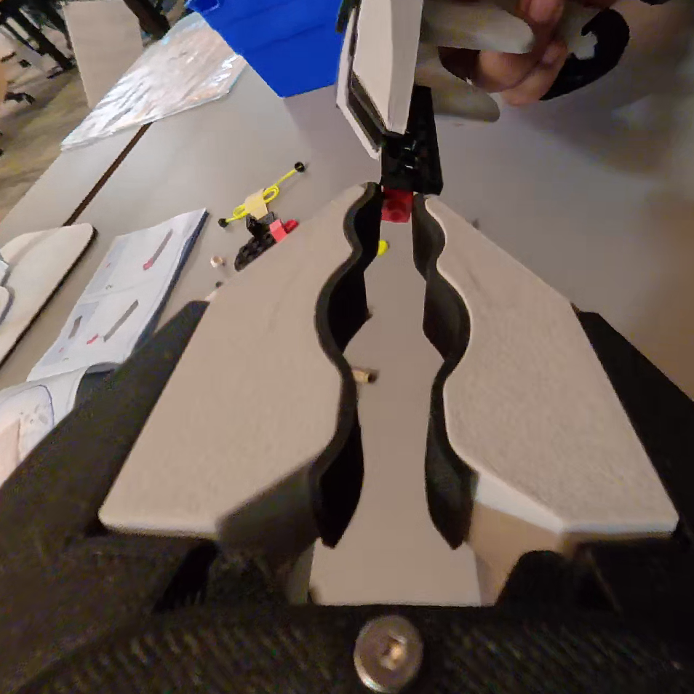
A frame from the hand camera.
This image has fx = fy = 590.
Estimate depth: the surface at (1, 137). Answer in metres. 4.209m
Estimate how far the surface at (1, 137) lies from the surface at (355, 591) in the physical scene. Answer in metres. 4.939m
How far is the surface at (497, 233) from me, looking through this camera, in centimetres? 27.2cm
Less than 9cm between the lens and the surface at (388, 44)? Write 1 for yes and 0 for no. 0
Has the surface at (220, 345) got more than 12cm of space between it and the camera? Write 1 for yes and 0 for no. 0
